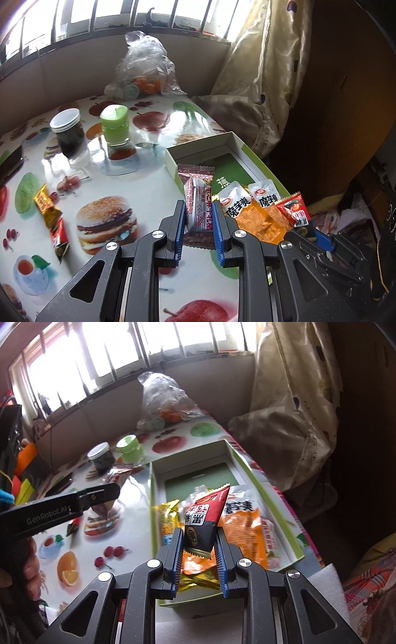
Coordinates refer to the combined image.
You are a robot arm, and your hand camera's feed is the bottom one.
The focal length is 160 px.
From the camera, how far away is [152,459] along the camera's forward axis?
0.38 m

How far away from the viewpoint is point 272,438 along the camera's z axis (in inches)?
20.15

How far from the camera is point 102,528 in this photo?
24.4cm

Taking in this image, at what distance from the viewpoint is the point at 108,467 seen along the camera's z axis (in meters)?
0.40

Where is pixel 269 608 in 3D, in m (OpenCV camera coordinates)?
(0.027, 0.047, 0.043)

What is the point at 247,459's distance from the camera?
301mm

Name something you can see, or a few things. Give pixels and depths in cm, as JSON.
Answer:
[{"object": "orange packets", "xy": [246, 529], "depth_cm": 16.3}, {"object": "open green-rimmed box", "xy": [264, 494], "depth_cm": 18.9}]

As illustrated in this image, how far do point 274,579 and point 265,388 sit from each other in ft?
2.23

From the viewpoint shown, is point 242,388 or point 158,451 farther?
point 242,388

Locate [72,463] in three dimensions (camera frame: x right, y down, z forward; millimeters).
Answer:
(-541, -92, 543)

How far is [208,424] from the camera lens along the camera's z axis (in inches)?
17.82

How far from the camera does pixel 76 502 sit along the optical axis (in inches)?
3.61

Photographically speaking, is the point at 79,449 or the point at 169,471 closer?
the point at 169,471

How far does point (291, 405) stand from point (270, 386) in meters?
0.13

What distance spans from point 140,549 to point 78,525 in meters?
0.18

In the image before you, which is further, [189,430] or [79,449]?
[79,449]

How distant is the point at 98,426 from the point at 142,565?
0.69 m

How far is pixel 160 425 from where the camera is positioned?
0.50m
